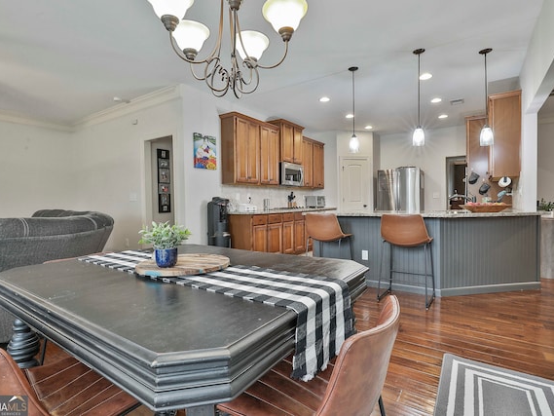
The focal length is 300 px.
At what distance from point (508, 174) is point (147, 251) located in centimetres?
417

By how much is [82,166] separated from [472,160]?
7.25 m

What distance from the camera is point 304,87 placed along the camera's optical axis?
4397 mm

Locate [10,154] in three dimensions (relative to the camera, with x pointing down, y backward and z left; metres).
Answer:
(-0.98, -5.43, 4.85)

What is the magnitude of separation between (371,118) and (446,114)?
140 centimetres

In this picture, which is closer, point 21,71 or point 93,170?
point 21,71

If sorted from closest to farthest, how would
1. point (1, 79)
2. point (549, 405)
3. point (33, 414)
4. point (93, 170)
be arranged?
point (33, 414), point (549, 405), point (1, 79), point (93, 170)

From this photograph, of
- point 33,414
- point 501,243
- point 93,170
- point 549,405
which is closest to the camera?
point 33,414

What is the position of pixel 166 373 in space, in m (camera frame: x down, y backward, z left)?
(0.33, -0.60, 0.22)

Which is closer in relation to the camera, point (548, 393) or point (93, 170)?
point (548, 393)

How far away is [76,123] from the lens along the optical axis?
6007 mm

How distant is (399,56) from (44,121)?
21.0ft

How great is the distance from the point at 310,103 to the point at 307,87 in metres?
0.76

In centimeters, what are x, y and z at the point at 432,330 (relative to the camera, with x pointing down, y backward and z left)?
(98, -238, -125)

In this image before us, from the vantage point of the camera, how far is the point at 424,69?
151 inches

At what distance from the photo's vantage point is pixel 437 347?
211 cm

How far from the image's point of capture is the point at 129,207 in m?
5.09

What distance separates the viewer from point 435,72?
3933 mm

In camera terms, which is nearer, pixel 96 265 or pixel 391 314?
pixel 391 314

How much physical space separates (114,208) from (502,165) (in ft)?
19.7

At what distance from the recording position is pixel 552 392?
160 centimetres

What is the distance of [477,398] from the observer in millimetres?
1571

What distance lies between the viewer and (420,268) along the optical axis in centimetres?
332
